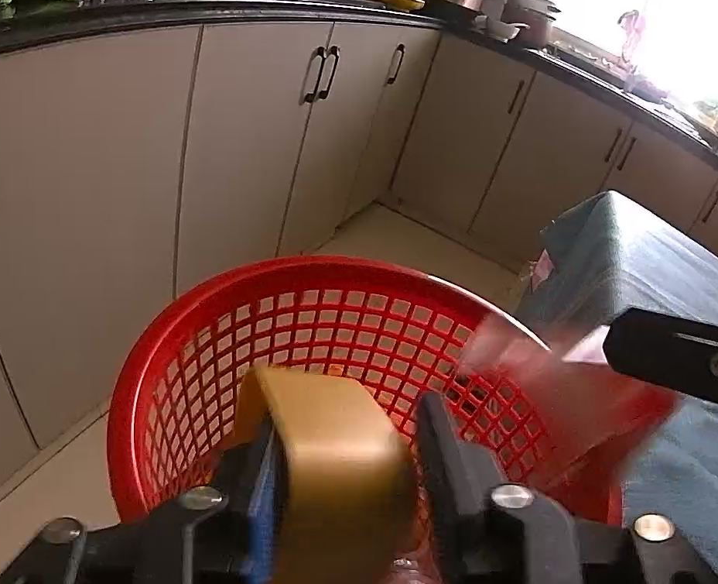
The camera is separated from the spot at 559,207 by 1.6 metres.
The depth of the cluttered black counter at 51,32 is 0.4 metres.
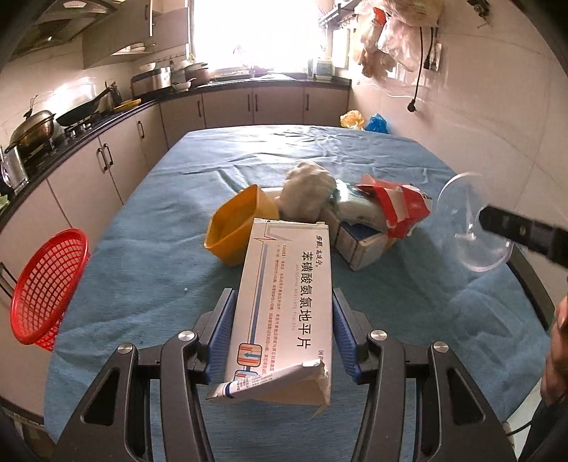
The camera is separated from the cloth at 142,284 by 0.2 metres.
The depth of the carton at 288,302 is 0.1 metres.
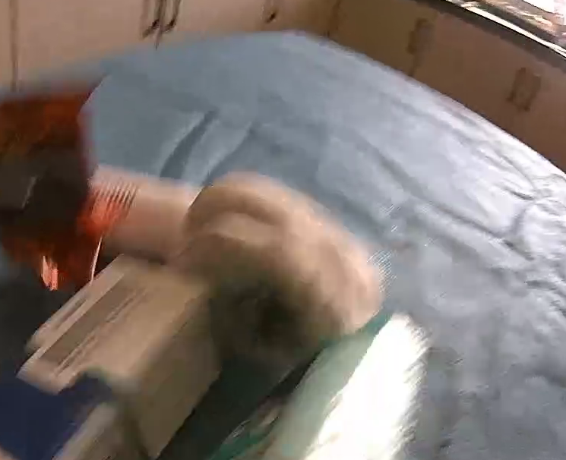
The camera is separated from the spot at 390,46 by 1.5 metres.
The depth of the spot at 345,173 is 0.3 metres.
